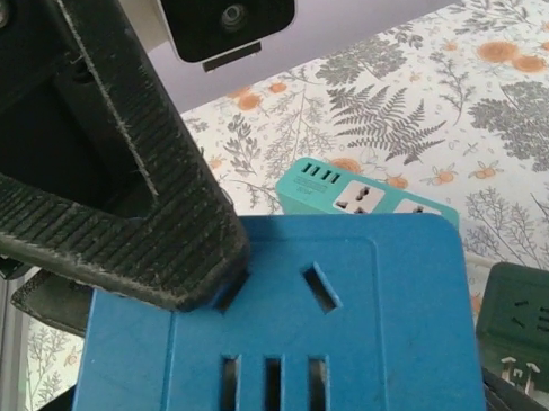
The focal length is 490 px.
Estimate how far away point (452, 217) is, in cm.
37.2
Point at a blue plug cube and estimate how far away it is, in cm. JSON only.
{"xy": [306, 385], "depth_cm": 6.9}
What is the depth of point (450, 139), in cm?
46.8
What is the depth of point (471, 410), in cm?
6.5
